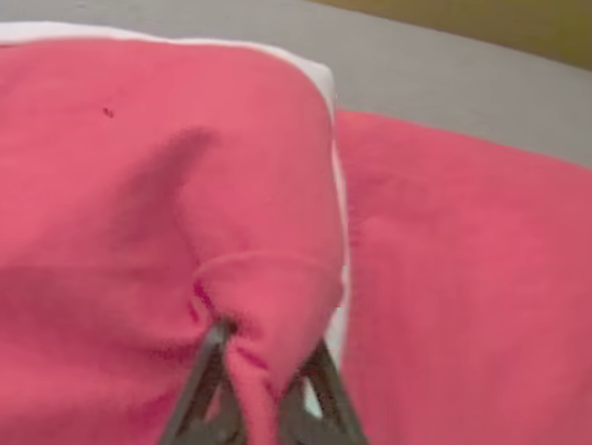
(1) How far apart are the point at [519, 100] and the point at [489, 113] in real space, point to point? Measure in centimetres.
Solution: Somewhere around 2.8 centimetres.
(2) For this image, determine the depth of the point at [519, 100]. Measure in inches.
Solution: Estimated at 13.7 inches.
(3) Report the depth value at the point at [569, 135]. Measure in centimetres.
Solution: The point at [569, 135] sits about 33.8 centimetres away.
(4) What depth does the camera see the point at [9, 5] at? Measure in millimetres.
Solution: 290 millimetres from the camera.
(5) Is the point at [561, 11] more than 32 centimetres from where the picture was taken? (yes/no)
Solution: Yes
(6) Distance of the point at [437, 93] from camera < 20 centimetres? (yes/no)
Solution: No
